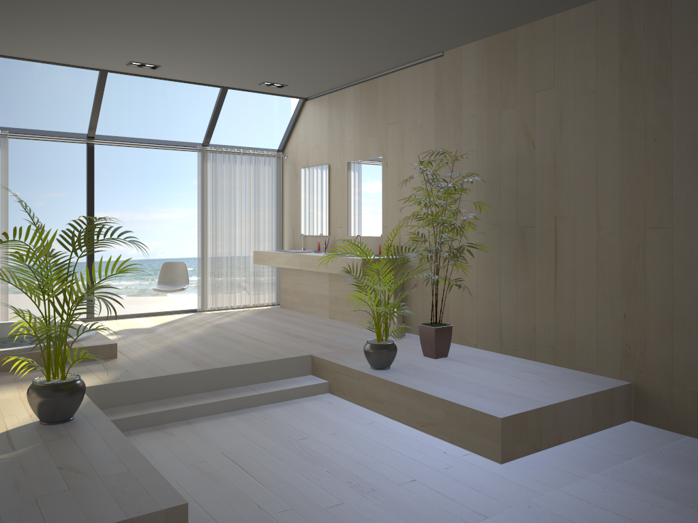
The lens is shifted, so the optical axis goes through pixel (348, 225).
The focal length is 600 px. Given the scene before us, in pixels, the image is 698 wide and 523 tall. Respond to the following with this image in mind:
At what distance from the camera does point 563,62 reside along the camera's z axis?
15.3 ft

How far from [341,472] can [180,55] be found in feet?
13.9

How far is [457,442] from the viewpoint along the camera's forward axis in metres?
3.72

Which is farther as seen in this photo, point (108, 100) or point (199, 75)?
point (108, 100)

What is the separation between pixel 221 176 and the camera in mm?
7734

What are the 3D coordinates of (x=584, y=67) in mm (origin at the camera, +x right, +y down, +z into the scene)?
(1763, -1186, 4517)

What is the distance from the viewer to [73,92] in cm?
1630

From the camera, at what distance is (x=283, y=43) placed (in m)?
5.47

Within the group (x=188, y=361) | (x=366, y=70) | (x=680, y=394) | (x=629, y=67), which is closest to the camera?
(x=680, y=394)

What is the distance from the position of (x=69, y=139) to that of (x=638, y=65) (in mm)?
5689

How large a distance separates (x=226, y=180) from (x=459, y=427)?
4990mm

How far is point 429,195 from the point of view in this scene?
198 inches

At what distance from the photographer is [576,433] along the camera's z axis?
384 cm

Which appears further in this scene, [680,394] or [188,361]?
[188,361]

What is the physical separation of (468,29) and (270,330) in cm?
353

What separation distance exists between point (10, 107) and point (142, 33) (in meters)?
12.5

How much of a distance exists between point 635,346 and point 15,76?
16214mm

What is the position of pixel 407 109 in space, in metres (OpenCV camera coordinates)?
(0.60, -1.19, 6.17)

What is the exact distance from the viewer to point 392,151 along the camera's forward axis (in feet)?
20.9

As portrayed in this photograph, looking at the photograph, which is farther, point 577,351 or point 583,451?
point 577,351

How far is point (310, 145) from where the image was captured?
7.74 meters

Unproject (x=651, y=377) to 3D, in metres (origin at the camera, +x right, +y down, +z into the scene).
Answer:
(2.06, 1.03, 4.10)

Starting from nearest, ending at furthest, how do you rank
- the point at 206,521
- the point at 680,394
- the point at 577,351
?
the point at 206,521 < the point at 680,394 < the point at 577,351
